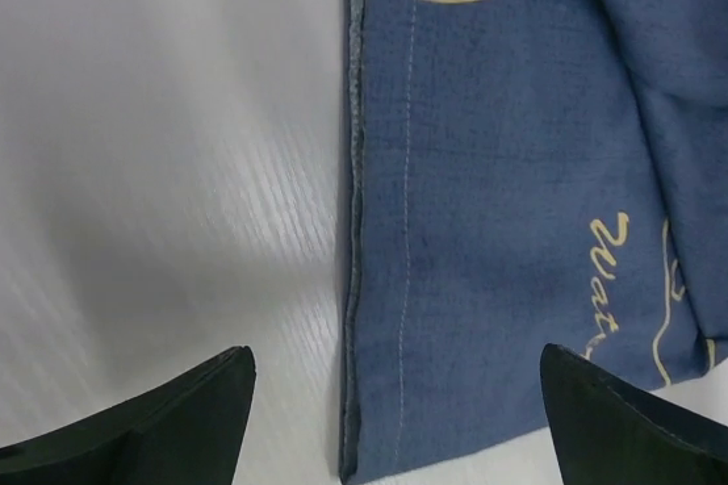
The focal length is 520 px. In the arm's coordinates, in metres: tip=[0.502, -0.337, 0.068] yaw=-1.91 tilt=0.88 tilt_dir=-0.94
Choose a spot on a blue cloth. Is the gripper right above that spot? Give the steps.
Blue cloth: at (570, 141)
Where the gripper would land: (337, 333)
Offset right in the image ≈ 0.115 m
Offset up in the image ≈ 0.071 m
Image right, in the arm's axes = (cos(yaw), sin(yaw)) = (cos(-1.91), sin(-1.91)) = (-0.333, -0.943)
Image up, in the arm's axes = (-sin(yaw), cos(yaw)) = (0.943, -0.333)
Move = offset right × image right + offset up × image up = 0.115 × (-0.333, -0.943) + 0.071 × (0.943, -0.333) = (0.029, -0.132) m
Target = tip + move = (0.502, -0.337) + (0.029, -0.132) = (0.531, -0.469) m
Length of the move = √(0.029² + (-0.132)²) = 0.135 m
Lined up (within 0.02 m)? 0.135 ≥ 0.02, so no
